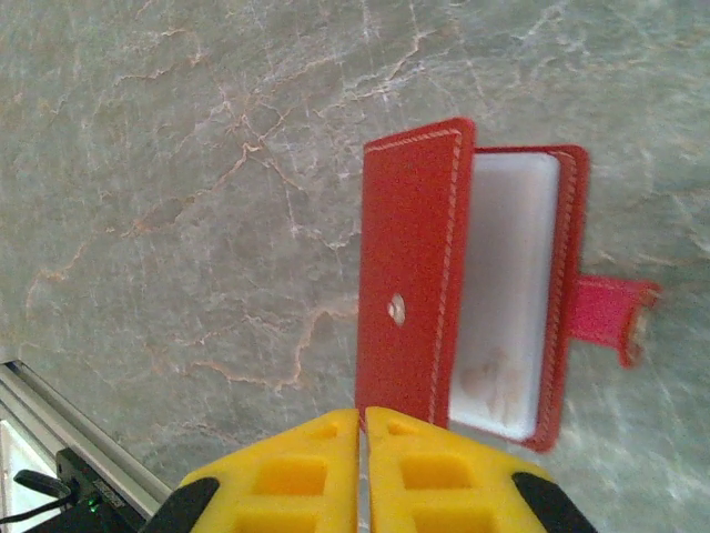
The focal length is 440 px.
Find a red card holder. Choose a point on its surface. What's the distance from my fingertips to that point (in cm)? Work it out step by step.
Where the fingertips would meet: pixel (361, 426), depth: about 9.3 cm
Red card holder: pixel (417, 288), depth: about 12.0 cm
Forward = object depth - fingertip depth = 12.0 - 9.3 = 2.7 cm
Right of the fingertips: about 1.6 cm
Down from the fingertips: about -2.8 cm
Total distance = sqrt(forward^2 + right^2 + down^2) = sqrt(2.7^2 + 1.6^2 + (-2.8)^2) = 4.2 cm
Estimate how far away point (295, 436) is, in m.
0.077
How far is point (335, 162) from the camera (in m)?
0.193
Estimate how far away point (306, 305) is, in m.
0.213
